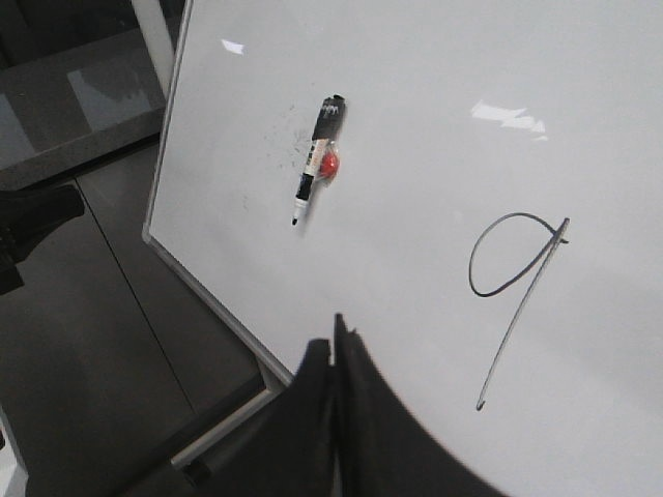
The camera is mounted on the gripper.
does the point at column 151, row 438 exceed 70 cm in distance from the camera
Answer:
yep
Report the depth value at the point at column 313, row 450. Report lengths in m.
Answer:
0.07
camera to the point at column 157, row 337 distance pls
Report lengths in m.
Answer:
1.11
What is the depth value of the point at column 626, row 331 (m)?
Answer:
0.33
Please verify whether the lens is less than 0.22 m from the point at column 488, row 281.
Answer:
nope
